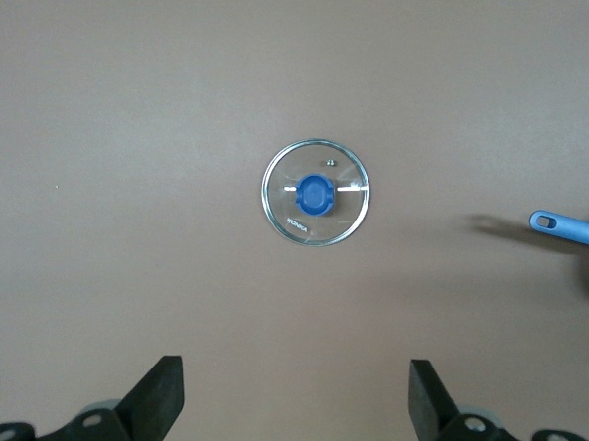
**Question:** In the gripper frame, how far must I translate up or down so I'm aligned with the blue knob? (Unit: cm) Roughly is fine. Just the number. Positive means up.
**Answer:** +9

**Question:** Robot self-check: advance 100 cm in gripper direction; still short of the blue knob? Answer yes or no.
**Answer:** No.

